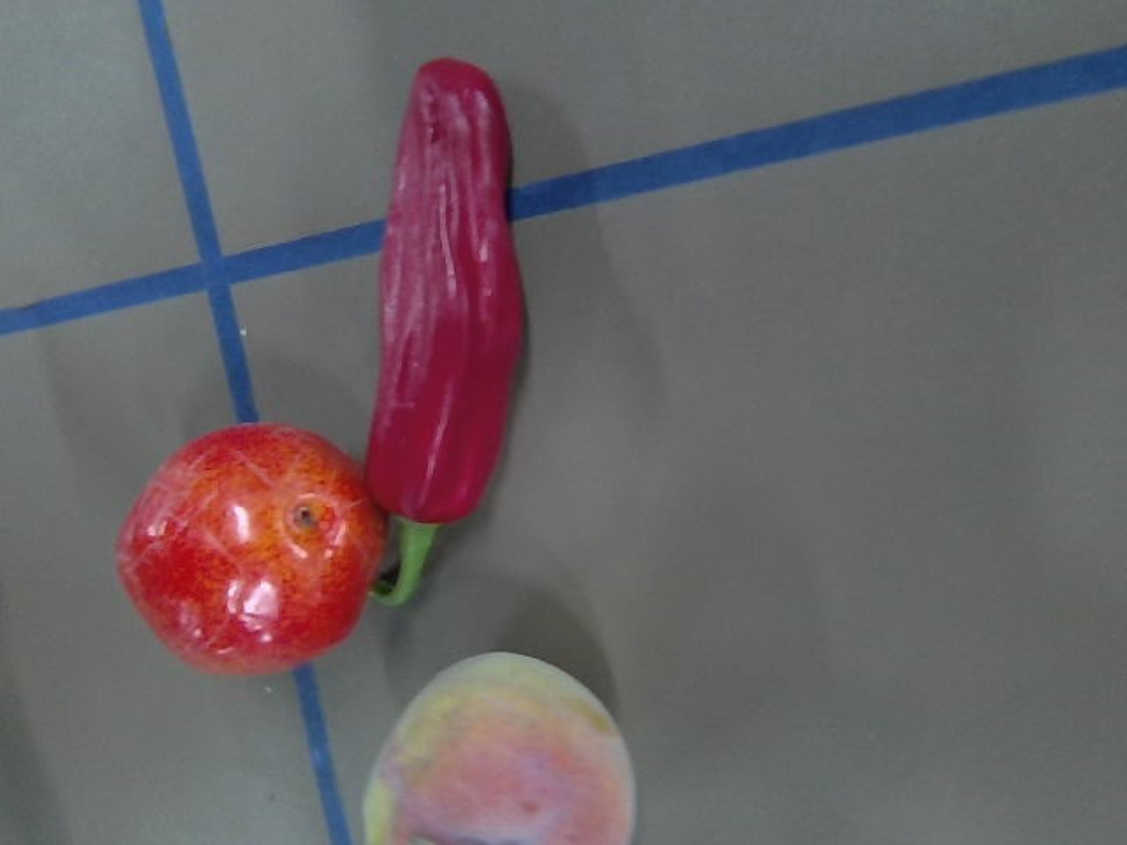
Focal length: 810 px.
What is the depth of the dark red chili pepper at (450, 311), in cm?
23.9
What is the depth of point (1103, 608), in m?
0.220
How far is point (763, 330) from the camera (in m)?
0.236
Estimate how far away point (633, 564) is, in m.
0.260
